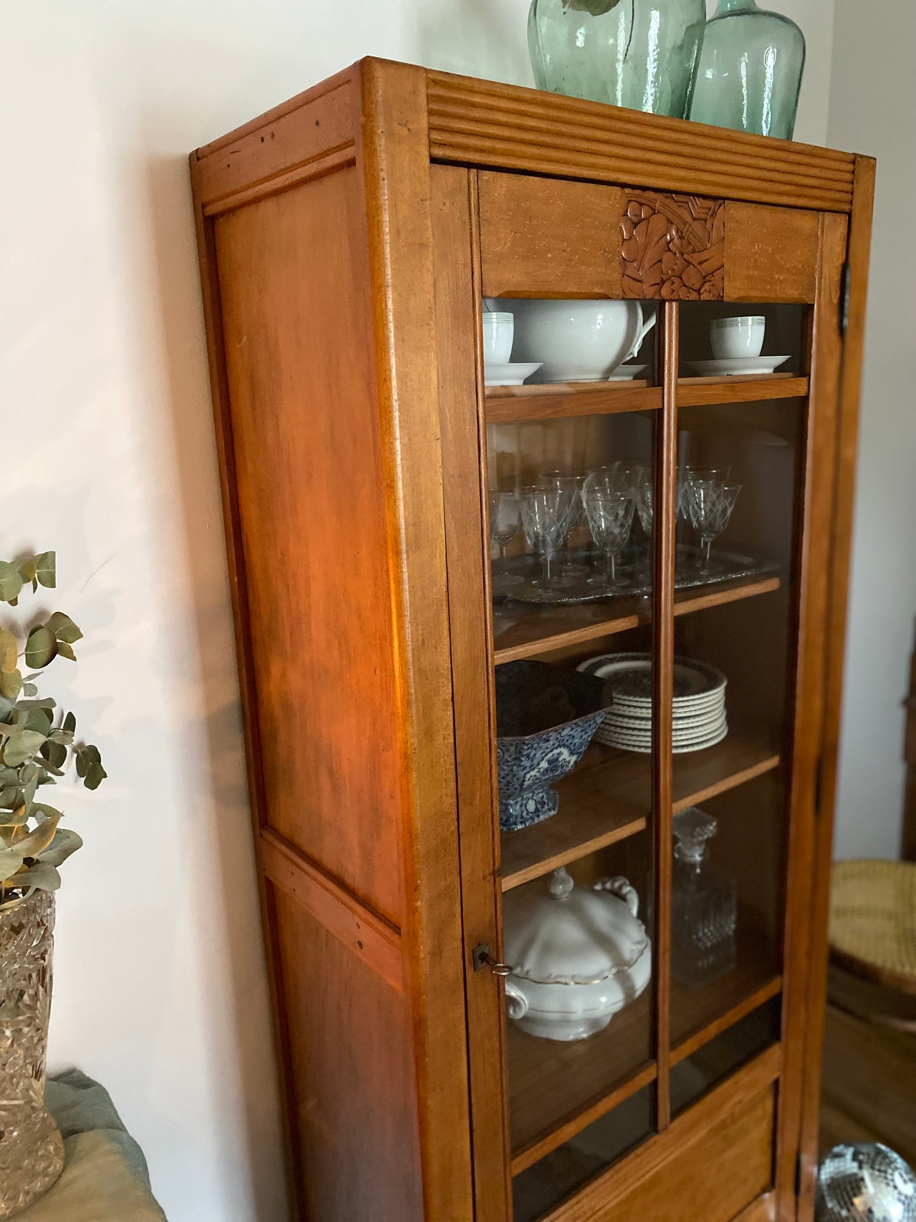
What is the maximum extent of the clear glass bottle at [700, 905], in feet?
about 0.9 feet
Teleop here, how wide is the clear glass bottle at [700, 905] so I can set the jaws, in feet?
about 0.3 feet
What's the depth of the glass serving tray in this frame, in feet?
about 5.5 feet
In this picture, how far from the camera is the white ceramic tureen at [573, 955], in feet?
about 5.7 feet
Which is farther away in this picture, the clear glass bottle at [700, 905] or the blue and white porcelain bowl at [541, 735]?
the clear glass bottle
